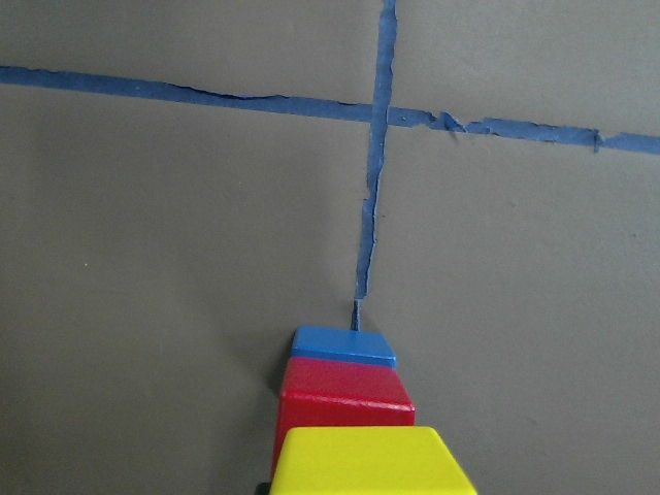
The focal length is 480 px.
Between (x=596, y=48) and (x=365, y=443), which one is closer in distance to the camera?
(x=365, y=443)

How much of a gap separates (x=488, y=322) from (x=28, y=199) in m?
0.27

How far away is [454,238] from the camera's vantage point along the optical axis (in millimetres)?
277

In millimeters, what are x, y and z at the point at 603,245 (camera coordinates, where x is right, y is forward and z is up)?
(160, 280, 3)

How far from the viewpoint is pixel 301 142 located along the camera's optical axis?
271 millimetres

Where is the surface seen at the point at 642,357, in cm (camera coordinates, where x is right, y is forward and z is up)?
(18.5, 28.3, -6.3)

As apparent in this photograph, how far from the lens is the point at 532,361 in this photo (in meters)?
0.28

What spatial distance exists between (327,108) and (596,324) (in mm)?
201

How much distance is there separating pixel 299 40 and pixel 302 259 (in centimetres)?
12.3

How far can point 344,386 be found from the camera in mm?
199

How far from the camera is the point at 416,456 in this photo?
0.457 feet

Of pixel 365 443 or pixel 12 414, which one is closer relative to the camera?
pixel 365 443

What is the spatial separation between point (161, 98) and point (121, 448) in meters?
0.20

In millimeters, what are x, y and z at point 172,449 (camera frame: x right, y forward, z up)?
(-91, 276, -115)

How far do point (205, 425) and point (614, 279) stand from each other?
252 mm

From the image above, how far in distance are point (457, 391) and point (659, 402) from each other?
0.12 m

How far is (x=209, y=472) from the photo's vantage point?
0.910 ft

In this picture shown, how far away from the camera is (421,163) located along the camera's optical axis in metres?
0.27

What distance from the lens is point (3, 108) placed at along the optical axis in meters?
0.27

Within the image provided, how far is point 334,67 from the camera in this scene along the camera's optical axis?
10.64 inches
